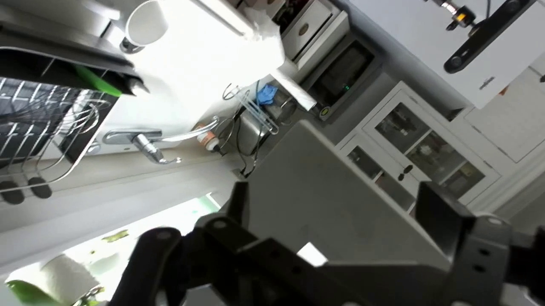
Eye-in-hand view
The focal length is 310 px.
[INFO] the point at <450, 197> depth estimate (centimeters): 13.5
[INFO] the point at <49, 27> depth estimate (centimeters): 49.7
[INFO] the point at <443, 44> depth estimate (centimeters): 155.6
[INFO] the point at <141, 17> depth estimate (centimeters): 52.3
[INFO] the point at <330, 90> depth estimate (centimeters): 210.5
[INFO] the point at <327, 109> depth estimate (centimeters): 203.6
